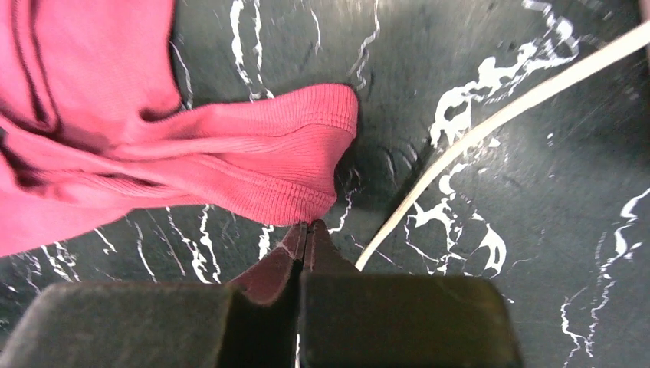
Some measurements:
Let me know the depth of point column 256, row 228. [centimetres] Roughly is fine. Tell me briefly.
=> The camera is separated from point column 256, row 228 by 20 cm.
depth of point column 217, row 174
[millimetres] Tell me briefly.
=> Looking through the camera, point column 217, row 174 is about 156 mm away.
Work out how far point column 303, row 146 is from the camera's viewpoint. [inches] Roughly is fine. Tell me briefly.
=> Point column 303, row 146 is at a depth of 6 in.
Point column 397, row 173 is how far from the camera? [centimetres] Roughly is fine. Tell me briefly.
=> The distance between the lens and point column 397, row 173 is 17 cm.
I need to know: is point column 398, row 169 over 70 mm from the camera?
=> yes
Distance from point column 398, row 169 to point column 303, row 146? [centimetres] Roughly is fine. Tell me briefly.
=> The straight-line distance between point column 303, row 146 and point column 398, row 169 is 5 cm.
